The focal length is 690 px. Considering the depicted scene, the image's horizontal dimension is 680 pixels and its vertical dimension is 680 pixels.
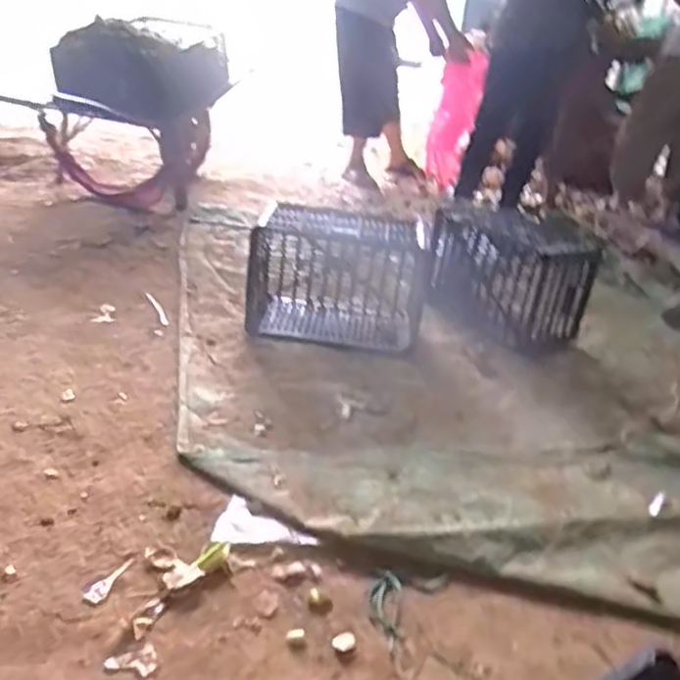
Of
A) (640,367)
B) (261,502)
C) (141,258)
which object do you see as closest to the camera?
(261,502)

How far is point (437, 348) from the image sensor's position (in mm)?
1884

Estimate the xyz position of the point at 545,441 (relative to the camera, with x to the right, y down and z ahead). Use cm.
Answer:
(43.9, 21.7, 146.6)

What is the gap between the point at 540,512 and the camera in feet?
4.007

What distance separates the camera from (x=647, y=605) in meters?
1.056

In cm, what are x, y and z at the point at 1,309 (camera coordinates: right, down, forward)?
(-89.8, -8.2, 181.8)

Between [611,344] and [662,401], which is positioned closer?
[662,401]

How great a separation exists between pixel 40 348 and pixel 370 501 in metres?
0.910

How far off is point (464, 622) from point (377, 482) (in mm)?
330

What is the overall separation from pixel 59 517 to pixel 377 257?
1.196 m

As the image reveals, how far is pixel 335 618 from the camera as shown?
0.974 metres

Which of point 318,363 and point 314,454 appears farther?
point 318,363

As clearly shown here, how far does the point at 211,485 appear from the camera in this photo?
1.218m

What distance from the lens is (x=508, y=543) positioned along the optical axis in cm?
111.9

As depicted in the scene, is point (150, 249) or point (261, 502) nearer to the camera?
point (261, 502)

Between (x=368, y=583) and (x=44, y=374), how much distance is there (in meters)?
0.893

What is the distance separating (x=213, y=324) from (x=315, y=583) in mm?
967

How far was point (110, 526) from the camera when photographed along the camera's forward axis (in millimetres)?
1111

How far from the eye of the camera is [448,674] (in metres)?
0.914

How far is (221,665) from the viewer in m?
0.889

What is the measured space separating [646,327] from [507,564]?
137.6cm

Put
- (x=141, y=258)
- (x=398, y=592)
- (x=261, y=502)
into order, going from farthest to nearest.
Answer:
1. (x=141, y=258)
2. (x=261, y=502)
3. (x=398, y=592)

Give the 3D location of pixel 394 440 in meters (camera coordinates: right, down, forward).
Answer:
(0.112, 0.208, 1.418)
